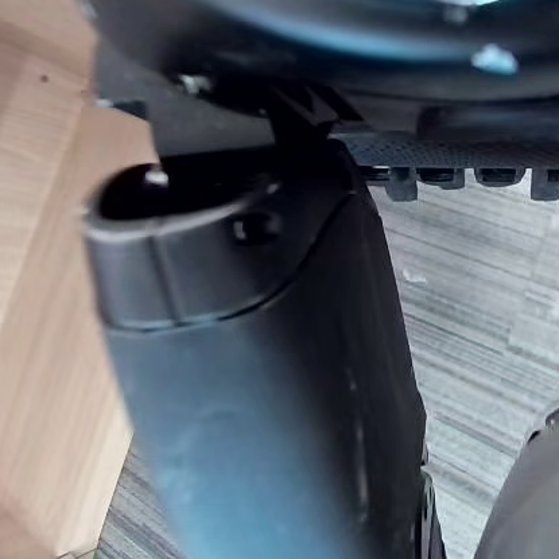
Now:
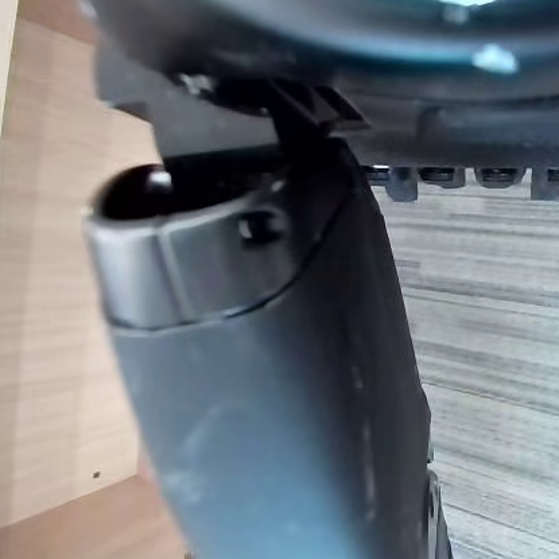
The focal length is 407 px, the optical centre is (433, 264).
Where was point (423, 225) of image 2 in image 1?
hidden
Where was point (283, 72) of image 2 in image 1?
on the gripper
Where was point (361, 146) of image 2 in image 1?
on the gripper
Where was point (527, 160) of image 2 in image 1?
on the gripper
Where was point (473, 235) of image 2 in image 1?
hidden
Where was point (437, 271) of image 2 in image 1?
hidden
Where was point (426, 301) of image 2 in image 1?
hidden
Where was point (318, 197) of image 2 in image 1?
on the gripper
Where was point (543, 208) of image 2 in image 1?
hidden
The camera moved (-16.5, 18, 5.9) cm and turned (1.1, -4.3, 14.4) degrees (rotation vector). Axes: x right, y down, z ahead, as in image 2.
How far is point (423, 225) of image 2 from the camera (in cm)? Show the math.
Same point in image 1: hidden, so can't triangulate
Depth by eye ≈ 71.8 cm
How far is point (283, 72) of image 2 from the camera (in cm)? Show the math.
Same point in image 1: it moves with the camera, so can't triangulate
Depth by eye ≈ 4.8 cm
